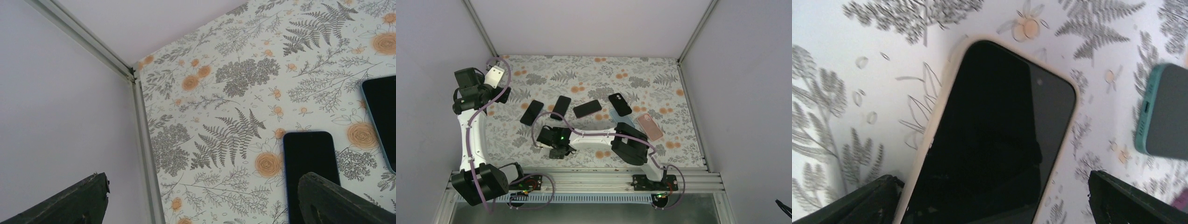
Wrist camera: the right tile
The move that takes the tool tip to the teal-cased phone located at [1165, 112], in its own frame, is 129 mm to the right, 8 mm up and 69 mm forward.
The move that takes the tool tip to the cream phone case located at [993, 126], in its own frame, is 1 mm to the left, 21 mm up and 20 mm forward.
